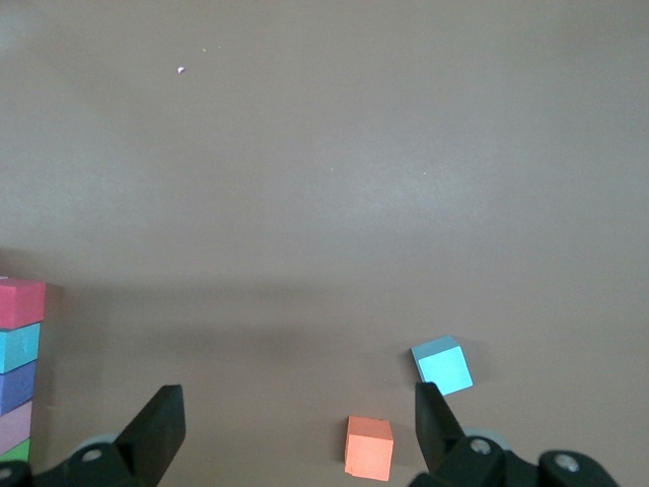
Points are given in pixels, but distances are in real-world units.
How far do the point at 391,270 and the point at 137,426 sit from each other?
1.632ft

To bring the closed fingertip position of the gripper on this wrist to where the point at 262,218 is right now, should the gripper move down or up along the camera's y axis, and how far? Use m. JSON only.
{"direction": "up", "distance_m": 0.100}

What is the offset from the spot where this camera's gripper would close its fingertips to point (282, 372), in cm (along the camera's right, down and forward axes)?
(-5.8, 13.6, 43.7)

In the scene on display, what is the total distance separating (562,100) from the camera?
56.9cm

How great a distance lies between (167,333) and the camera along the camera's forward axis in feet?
1.982

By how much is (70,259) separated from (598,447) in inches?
33.79

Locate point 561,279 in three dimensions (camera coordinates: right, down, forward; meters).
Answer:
(0.349, 0.051, 0.580)

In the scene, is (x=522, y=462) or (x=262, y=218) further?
(x=262, y=218)

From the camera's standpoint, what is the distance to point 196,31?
1.913 feet

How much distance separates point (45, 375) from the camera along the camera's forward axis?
614 millimetres

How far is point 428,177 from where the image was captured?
0.581 meters

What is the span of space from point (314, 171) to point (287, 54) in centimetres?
17.9

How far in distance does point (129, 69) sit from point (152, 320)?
383mm

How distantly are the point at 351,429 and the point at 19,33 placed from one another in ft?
2.539

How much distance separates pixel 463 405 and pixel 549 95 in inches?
18.78

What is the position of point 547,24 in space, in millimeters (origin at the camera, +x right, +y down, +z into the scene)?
(320, -320, 564)

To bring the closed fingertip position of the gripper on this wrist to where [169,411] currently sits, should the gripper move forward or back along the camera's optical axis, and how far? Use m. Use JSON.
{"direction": "back", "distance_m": 0.028}

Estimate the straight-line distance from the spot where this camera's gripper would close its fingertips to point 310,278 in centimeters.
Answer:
43.0

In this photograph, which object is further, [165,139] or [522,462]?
[165,139]

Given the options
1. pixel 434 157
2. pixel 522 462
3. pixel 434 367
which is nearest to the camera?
pixel 522 462

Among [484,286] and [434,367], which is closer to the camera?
[434,367]

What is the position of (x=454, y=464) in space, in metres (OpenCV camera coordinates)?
(0.033, 0.056, 0.099)

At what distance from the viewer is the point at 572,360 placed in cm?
58.4

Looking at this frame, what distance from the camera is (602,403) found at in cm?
58.5

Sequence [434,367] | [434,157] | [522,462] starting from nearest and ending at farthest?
1. [522,462]
2. [434,367]
3. [434,157]

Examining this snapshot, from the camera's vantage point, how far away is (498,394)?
1.938 ft

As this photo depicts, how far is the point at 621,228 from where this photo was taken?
57.3 centimetres
